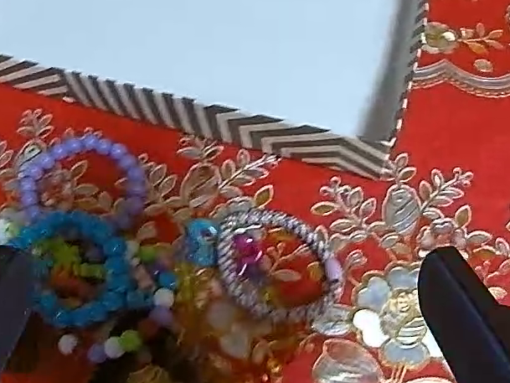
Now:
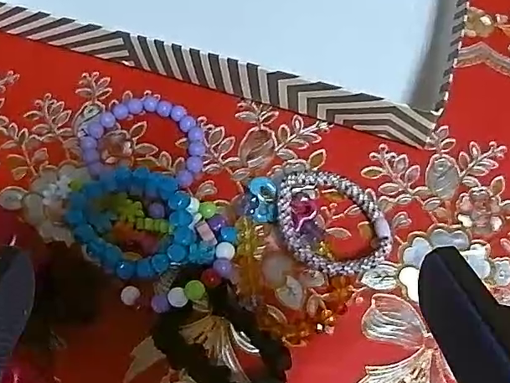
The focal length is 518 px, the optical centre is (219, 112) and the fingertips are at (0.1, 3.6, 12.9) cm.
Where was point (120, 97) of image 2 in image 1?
[61, 135]
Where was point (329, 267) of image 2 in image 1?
[274, 314]
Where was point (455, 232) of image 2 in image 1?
[415, 270]
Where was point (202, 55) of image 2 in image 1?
[136, 90]
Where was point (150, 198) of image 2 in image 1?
[86, 242]
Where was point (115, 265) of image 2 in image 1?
[52, 313]
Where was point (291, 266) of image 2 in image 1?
[235, 312]
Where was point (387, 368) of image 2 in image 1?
out of view
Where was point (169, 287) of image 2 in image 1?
[106, 337]
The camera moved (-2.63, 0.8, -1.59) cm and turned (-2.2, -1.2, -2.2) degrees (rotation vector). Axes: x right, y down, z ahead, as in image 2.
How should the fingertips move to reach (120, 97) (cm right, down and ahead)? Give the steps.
In image 1: (61, 135)
Lens distortion: too large to triangulate
Depth by eye ≈ 31.3 cm
Right of the camera = (x - centre x) · depth / focal length = (120 - 219) · 31.3 / 518 = -6.0 cm
Down from the camera = (y - centre y) · depth / focal length = (97 - 112) · 31.3 / 518 = -0.9 cm
From the fingertips = (right, down, depth) - fingertips = (-6.0, -0.9, 31.3) - (0.1, 3.6, 12.9) = (-6.1, -4.5, 18.4) cm
Between the fingers? no
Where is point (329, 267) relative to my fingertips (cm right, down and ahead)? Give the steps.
In image 1: (274, 314)
Lens distortion: noticeable, but triangulation still works here
Corrected for the turn = (274, 314) rotated by (2.2, 1.2, 2.2) degrees = (277, 294)
Parallax in x = 277 - 329 = -52 px
Pixels from centre = 277 - 219 = 58 px
Depth = (focal length · move right - pixels from centre · move ahead) / parallax = (518 · (-2.63) - 58 · (-1.59)) / (-52) = (-1362.34 - (-92.22)) / (-52) = -1270.12 / (-52) = 24.4 cm
Right of the camera ≈ 5.5 cm
Down from the camera ≈ 7.7 cm
From the fingertips = (right, down, depth) - fingertips = (5.5, 7.7, 24.4) - (0.1, 3.6, 12.9) = (5.4, 4.1, 11.5) cm
Between the fingers? no
